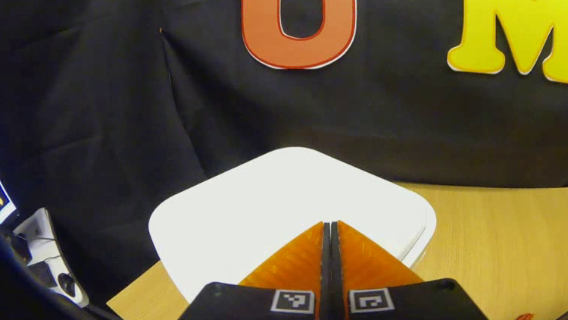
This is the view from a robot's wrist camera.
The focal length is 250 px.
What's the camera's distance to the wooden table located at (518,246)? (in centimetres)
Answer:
Roughly 28.5 cm from the viewpoint.
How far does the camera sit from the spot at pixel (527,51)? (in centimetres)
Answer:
Roughly 21.1 cm.
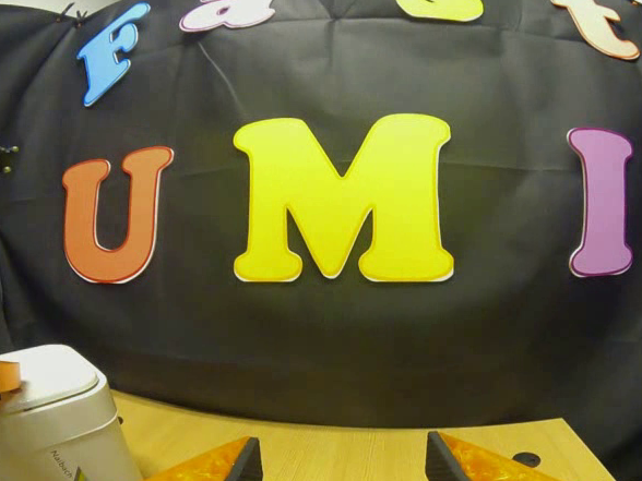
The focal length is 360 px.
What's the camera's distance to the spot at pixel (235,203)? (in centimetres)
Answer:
Roughly 60.1 cm from the viewpoint.
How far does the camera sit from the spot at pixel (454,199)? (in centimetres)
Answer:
Roughly 53.6 cm.
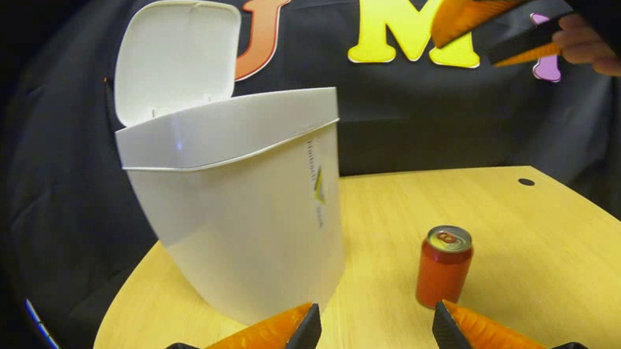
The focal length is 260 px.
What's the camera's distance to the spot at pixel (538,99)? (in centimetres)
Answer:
Roughly 49.2 cm from the viewpoint.
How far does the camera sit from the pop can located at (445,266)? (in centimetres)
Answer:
Roughly 20.8 cm.
